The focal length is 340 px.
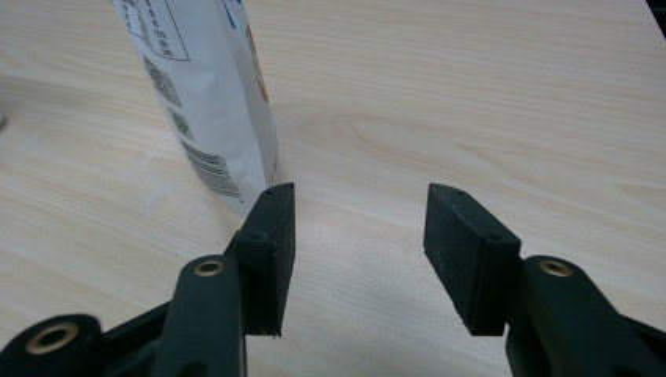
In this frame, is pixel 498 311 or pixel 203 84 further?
pixel 203 84

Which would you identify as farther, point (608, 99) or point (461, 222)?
point (608, 99)

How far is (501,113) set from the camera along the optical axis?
22.9cm

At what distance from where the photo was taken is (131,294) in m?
0.154

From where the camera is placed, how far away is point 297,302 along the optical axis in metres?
0.149

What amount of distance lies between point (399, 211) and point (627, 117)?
177 mm

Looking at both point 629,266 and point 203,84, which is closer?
point 203,84

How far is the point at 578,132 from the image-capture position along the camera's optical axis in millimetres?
215

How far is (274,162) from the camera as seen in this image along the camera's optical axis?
0.170 m

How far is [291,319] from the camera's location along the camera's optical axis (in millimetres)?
144

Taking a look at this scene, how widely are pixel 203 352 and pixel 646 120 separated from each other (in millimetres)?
291

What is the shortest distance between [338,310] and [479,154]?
12.7cm

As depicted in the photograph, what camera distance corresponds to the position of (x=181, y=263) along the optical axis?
0.534 ft

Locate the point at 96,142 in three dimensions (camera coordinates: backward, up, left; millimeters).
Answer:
(-222, 30, 155)

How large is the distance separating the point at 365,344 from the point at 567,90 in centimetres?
23.3

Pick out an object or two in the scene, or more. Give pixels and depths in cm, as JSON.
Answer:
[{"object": "pouch", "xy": [204, 95], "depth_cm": 11.9}]

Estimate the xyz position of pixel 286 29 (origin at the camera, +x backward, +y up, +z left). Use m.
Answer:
(-0.319, 0.149, 0.043)

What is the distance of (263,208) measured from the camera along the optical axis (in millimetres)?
86
